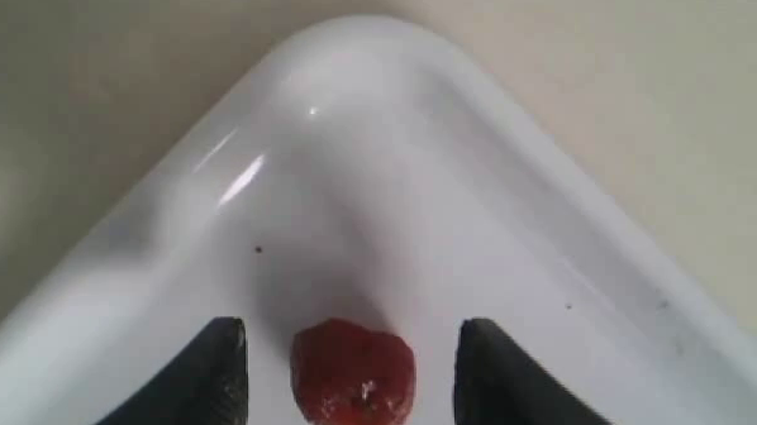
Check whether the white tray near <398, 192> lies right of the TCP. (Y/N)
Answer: Y.
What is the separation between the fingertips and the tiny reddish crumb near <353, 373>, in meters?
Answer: Roughly 0.008 m.
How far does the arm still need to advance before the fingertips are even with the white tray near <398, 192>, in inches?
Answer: Roughly 1.2 in.
